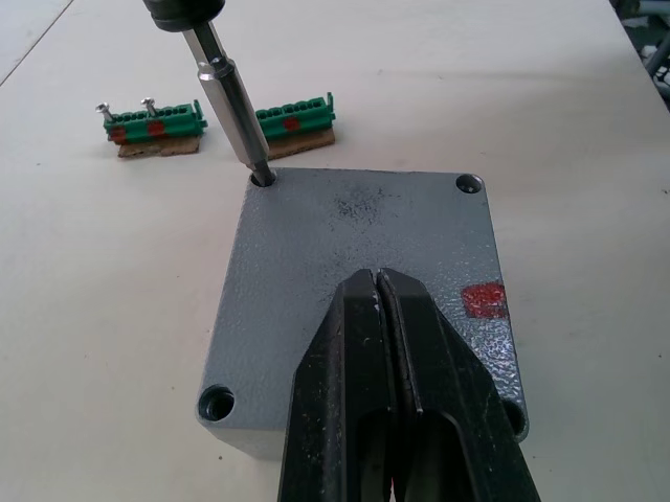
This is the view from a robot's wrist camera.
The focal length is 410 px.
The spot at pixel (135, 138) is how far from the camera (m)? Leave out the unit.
0.208
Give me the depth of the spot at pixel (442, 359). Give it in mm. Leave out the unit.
66
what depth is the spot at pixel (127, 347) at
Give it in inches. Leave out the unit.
6.2
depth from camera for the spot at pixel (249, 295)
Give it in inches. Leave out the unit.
4.0
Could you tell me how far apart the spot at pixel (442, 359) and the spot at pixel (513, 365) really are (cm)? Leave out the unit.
3.3
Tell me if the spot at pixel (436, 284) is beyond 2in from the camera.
yes
